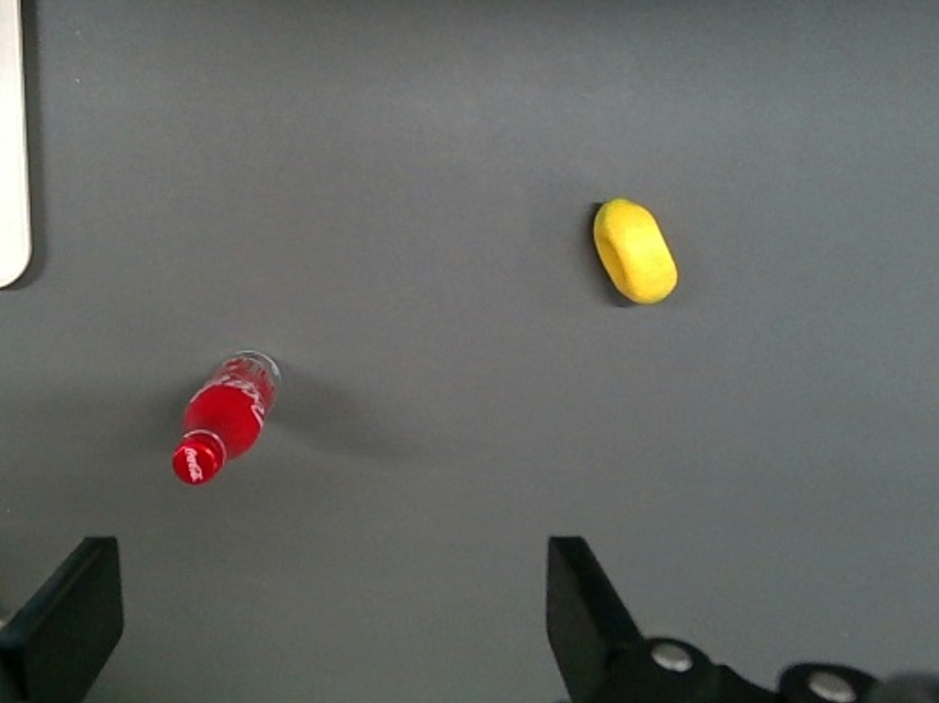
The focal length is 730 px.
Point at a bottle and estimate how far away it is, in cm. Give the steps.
Pixel: (225, 413)
Edge pixels: (190, 401), (258, 435)
Size in pixels = √((258 - 190)² + (435 - 401)²) = 76 px
Actual size ≈ 5.1 cm
Distance = focal length × actual size / size in pixels = 730 × 5.1 / 76 = 49.0 cm
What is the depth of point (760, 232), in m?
0.595
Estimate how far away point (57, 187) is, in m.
0.587
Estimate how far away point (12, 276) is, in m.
0.596
